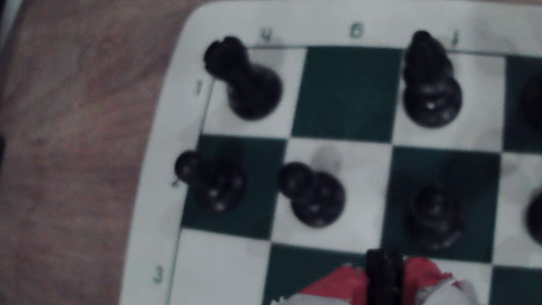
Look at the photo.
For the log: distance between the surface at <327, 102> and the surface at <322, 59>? 0.018 metres.
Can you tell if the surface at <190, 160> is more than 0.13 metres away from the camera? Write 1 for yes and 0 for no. 1
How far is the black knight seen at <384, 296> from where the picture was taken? 0.117 metres.
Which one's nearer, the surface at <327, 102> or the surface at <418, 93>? The surface at <418, 93>.
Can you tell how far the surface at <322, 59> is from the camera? 0.200 metres.
